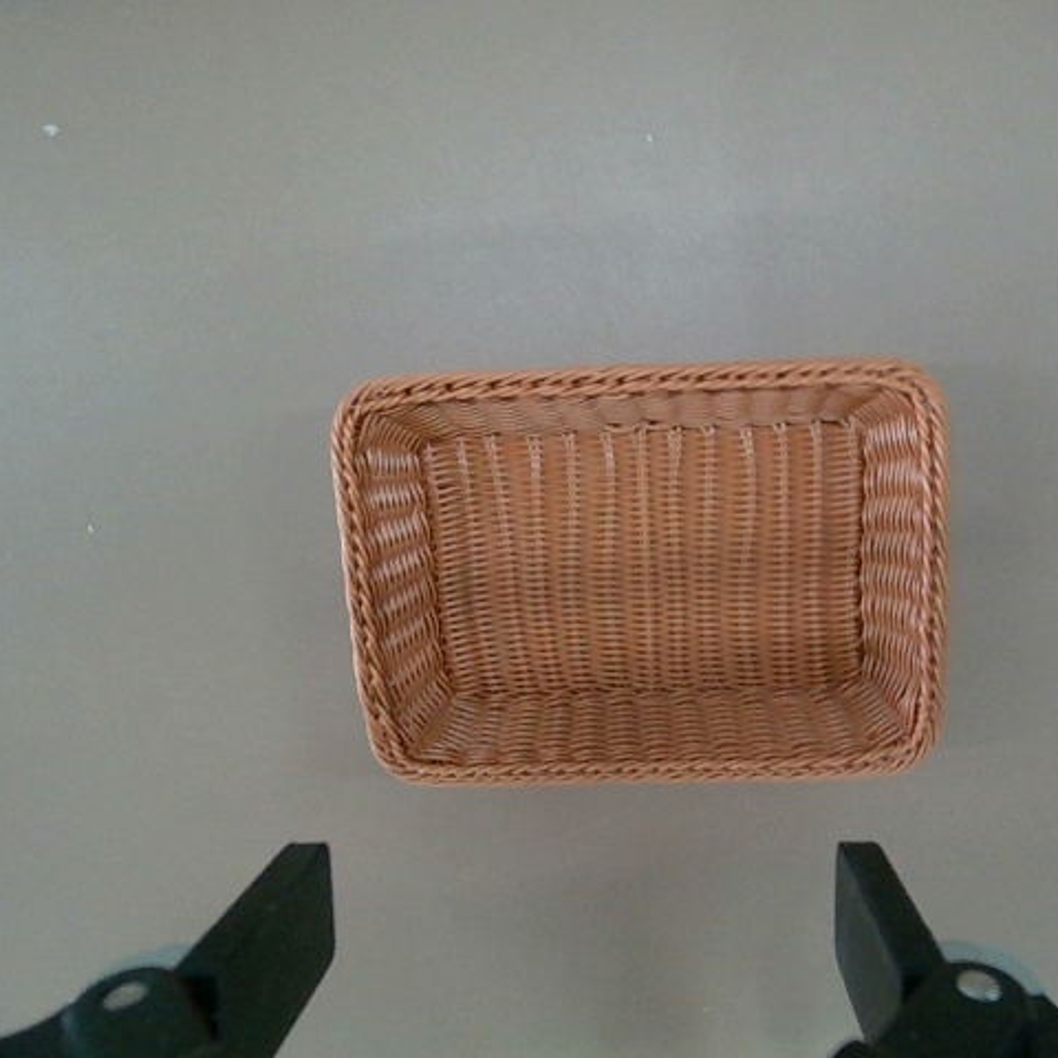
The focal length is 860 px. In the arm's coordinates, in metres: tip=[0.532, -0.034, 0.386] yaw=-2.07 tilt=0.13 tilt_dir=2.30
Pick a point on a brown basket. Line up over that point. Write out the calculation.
Brown basket: pixel (620, 571)
Where the gripper would land: (649, 508)
Offset right in the picture ~ -0.019 m
Offset up in the picture ~ -0.040 m
Picture right, in the arm's axes = (cos(yaw), sin(yaw)) = (cos(-2.07), sin(-2.07)) = (-0.479, -0.878)
Picture up, in the arm's axes = (-sin(yaw), cos(yaw)) = (0.878, -0.479)
Move = offset right * picture right + offset up * picture up = -0.019 * (-0.479, -0.878) + (-0.040) * (0.878, -0.479) = (-0.026, 0.036) m
Target = tip + move = (0.532, -0.034) + (-0.026, 0.036) = (0.506, 0.002) m
Length of the move = sqrt((-0.026)**2 + 0.036**2) = 0.044 m
Lined up before the move (within 0.02 m)? 0.044 >= 0.02, so no
